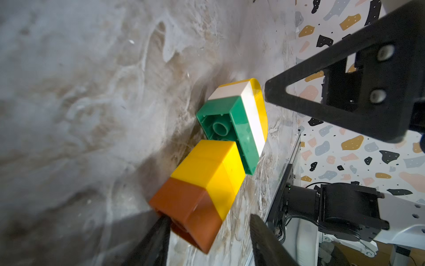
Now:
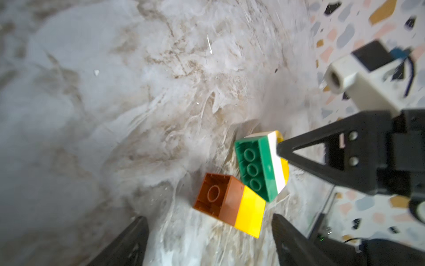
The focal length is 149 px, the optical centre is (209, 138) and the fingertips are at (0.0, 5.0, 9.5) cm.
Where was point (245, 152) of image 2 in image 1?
[214, 125]
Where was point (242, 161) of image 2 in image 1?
[212, 135]
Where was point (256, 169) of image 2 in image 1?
[233, 140]
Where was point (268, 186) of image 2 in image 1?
[249, 161]
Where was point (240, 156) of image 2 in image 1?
[208, 129]
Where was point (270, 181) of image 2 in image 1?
[250, 153]
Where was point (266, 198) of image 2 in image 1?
[248, 172]
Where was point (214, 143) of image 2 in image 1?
[172, 112]
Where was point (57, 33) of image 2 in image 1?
out of view
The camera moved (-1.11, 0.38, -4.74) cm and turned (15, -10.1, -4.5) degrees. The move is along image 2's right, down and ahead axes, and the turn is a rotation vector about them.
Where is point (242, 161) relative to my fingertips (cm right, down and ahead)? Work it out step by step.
Same point in image 1: (212, 135)
Lens distortion: small, but non-square pixels can throw off triangulation
Depth by eye ≈ 16.9 cm
Right of the camera = (x - centre x) · depth / focal length = (242 - 209) · 16.9 / 149 = 3.7 cm
Down from the camera = (y - centre y) · depth / focal length = (161 - 138) · 16.9 / 149 = 2.6 cm
Offset = (right, down, depth) - fingertips = (3.7, 2.6, 16.9) - (0.0, 5.0, 9.5) = (3.7, -2.4, 7.4) cm
Between the fingers? no
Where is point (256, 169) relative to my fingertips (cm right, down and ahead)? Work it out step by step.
Same point in image 1: (233, 140)
Lens distortion: small, but non-square pixels can throw off triangulation
Depth by eye ≈ 15.9 cm
Right of the camera ≈ 5.0 cm
Down from the camera ≈ 3.1 cm
Offset = (right, down, depth) - fingertips = (5.0, 3.1, 15.9) - (0.0, 5.0, 9.5) = (5.0, -1.9, 6.4) cm
Between the fingers? no
